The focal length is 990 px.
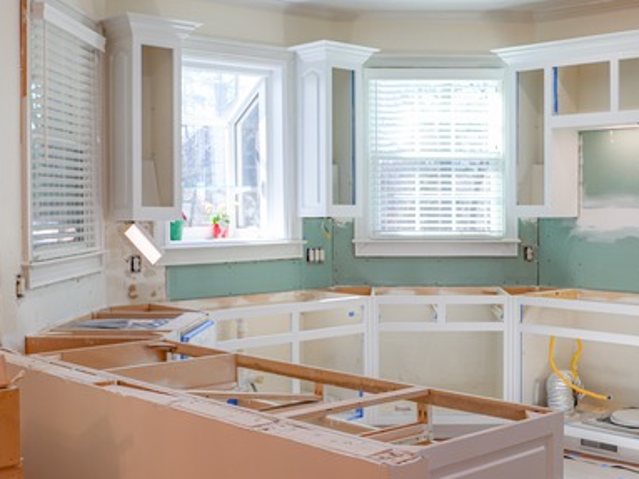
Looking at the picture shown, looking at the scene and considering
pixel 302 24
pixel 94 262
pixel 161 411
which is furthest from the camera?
pixel 302 24

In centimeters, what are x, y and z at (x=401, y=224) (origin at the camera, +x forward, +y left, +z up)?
(621, -52, 9)

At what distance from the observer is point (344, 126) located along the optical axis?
19.8ft

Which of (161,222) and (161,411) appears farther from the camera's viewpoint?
(161,222)

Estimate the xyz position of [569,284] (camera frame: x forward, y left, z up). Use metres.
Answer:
(5.98, -1.55, -0.28)

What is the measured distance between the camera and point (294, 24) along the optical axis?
6.10 meters

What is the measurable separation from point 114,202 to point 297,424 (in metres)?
2.98

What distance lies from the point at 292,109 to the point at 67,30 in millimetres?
1699

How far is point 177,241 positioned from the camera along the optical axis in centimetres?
568

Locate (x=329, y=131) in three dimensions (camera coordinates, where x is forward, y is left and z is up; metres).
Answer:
(5.91, -0.06, 0.64)

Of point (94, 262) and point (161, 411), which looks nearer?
point (161, 411)

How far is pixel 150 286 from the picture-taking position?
5.51 meters

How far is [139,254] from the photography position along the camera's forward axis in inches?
214

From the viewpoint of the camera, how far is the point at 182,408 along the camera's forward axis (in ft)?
8.58

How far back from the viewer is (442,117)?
241 inches

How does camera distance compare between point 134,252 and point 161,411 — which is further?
point 134,252

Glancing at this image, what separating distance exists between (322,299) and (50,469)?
253 centimetres

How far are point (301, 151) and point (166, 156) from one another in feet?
3.49

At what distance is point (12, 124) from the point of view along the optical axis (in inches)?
163

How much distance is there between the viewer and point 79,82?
16.1 ft

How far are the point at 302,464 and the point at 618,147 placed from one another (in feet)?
13.4

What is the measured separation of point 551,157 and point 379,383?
3.17 metres

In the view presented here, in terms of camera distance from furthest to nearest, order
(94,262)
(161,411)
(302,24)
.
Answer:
1. (302,24)
2. (94,262)
3. (161,411)
